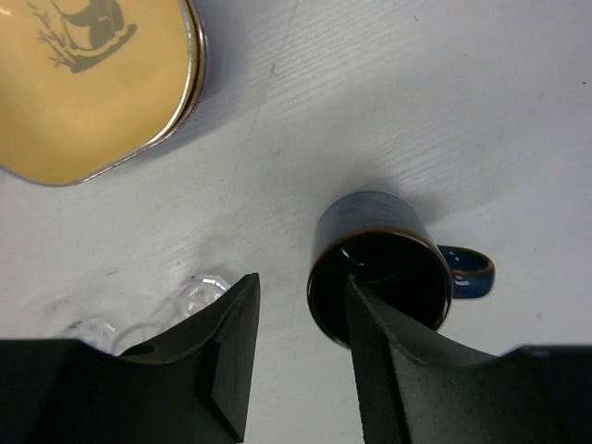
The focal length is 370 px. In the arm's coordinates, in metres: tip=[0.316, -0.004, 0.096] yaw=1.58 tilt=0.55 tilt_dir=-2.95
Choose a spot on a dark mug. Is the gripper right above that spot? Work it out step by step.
Dark mug: pixel (422, 277)
Going straight down, the gripper lands at: (312, 222)
Gap right in the picture ≈ 0.056 m
Gap up in the picture ≈ -0.015 m
Picture right, in the arm's axes = (cos(yaw), sin(yaw)) = (cos(1.58), sin(1.58)) = (-0.009, 1.000)
Picture up, in the arm's axes = (-sin(yaw), cos(yaw)) = (-1.000, -0.009)
Move = gap right × picture right + gap up × picture up = 0.056 × (-0.009, 1.000) + (-0.015) × (-1.000, -0.009) = (0.014, 0.056) m
Target = tip + move = (0.316, -0.004) + (0.014, 0.056) = (0.330, 0.052) m
Length of the move = √(0.014² + 0.056²) = 0.058 m
Lined up (within 0.02 m)? 0.058 ≥ 0.02, so no
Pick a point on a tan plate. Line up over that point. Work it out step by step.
Tan plate: pixel (99, 74)
Going straight down, the gripper lands at: (312, 222)
Gap right in the picture ≈ -0.118 m
Gap up in the picture ≈ 0.080 m
Picture right, in the arm's axes = (cos(yaw), sin(yaw)) = (cos(1.58), sin(1.58)) = (-0.009, 1.000)
Picture up, in the arm's axes = (-sin(yaw), cos(yaw)) = (-1.000, -0.009)
Move = gap right × picture right + gap up × picture up = -0.118 × (-0.009, 1.000) + 0.080 × (-1.000, -0.009) = (-0.079, -0.119) m
Target = tip + move = (0.316, -0.004) + (-0.079, -0.119) = (0.237, -0.123) m
Length of the move = √((-0.079)² + (-0.119)²) = 0.143 m
Already lined up (within 0.02 m)? 0.143 ≥ 0.02, so no
